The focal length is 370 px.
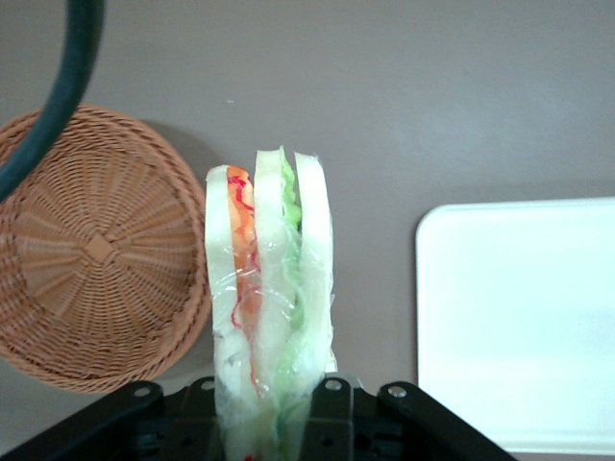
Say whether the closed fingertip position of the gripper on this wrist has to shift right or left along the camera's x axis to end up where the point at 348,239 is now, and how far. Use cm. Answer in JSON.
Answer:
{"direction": "right", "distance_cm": 5.3}

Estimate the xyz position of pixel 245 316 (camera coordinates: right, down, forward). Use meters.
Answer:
(-0.020, 0.025, 0.115)

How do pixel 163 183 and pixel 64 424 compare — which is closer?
pixel 64 424

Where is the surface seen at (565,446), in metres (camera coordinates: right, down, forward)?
(0.270, 0.223, 0.393)

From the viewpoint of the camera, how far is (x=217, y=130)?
15.65 inches

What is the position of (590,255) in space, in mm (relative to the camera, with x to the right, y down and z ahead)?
(281, 21, 371)

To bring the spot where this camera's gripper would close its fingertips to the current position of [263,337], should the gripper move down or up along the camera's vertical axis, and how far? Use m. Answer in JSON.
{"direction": "up", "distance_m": 0.022}

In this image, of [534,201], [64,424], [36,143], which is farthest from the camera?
[534,201]

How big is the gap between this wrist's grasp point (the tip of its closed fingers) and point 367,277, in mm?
247

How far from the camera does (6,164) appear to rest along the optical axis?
15.1cm

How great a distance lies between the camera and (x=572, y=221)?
1.212ft

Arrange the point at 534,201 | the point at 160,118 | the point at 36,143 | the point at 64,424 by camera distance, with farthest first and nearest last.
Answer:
the point at 160,118, the point at 534,201, the point at 36,143, the point at 64,424

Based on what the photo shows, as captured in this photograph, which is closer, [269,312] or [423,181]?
[269,312]

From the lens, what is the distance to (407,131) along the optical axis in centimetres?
37.9

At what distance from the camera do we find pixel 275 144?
0.393 meters

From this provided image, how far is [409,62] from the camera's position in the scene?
372 millimetres

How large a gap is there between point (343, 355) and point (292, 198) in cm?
31.4

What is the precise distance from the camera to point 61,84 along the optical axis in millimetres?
139

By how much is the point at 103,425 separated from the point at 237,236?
65 millimetres

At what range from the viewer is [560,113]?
36.3cm

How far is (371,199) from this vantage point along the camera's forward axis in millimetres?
390

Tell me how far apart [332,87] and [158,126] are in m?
0.193

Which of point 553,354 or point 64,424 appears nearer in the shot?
point 64,424

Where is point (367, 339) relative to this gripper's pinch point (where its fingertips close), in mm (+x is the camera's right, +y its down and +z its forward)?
(75, 61, 243)

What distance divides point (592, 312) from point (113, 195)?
51.4cm

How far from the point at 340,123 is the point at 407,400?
32.3 centimetres

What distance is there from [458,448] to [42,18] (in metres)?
0.535
